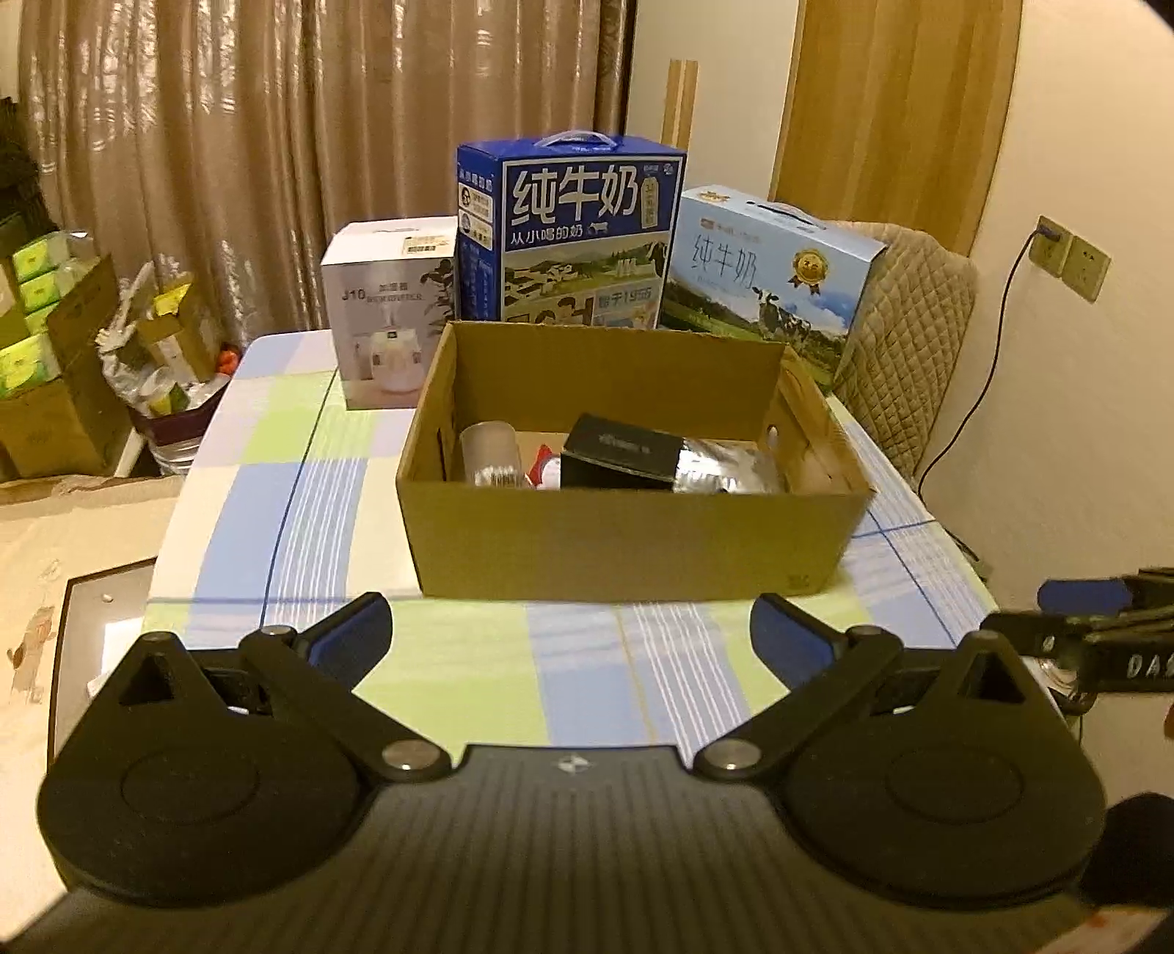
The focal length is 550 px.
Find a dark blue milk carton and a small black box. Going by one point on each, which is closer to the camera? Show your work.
Dark blue milk carton: pixel (564, 223), depth ≈ 49.3 cm
Small black box: pixel (613, 455), depth ≈ 36.5 cm
Depths: 36.5 < 49.3
Answer: small black box
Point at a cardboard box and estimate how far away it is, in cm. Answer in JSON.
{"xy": [478, 541], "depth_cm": 36.7}
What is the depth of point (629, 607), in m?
0.425
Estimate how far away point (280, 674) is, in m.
0.075
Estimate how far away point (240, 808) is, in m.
0.043
